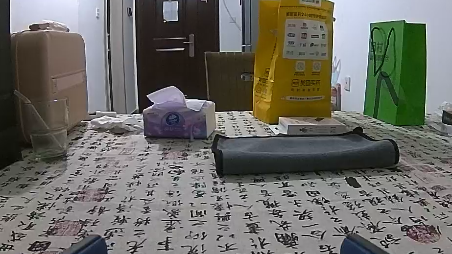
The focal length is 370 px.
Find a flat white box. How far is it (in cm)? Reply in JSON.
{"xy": [313, 126], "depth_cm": 75.6}
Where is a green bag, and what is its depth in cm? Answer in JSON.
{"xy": [396, 74], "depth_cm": 85.1}
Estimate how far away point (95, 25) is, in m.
3.305
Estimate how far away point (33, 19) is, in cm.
275.0
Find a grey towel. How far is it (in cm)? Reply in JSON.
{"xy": [305, 155], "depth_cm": 53.2}
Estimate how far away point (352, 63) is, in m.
2.194
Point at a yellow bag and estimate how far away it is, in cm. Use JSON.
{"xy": [293, 62], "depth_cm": 82.6}
